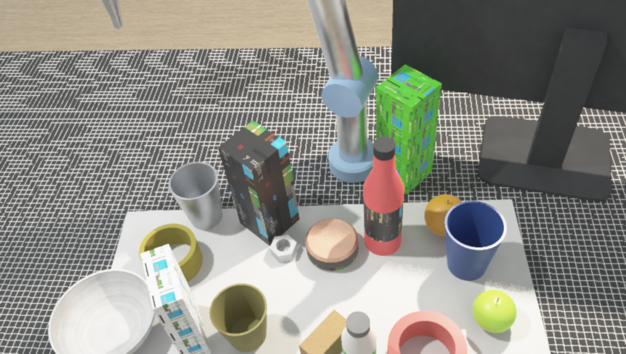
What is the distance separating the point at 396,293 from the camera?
904 mm

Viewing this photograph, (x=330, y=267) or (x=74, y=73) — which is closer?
(x=330, y=267)

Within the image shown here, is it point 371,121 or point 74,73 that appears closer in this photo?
point 371,121

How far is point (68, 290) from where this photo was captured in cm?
89.4

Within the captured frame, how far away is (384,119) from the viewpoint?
941mm

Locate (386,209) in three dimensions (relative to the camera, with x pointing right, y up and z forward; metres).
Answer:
(0.107, -0.047, 0.853)

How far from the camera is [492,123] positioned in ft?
3.640

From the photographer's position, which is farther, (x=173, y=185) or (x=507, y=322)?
(x=173, y=185)

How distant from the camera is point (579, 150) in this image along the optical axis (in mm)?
1050

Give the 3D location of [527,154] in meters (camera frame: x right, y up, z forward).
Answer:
(0.385, 0.040, 1.053)

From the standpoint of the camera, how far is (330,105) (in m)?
0.935

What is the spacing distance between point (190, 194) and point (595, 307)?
665 mm

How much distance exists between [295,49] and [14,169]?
0.633 m

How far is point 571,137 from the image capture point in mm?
966

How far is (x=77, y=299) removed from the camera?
0.907m

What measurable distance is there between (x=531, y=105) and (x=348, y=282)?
53.1cm

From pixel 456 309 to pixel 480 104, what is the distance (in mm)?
458
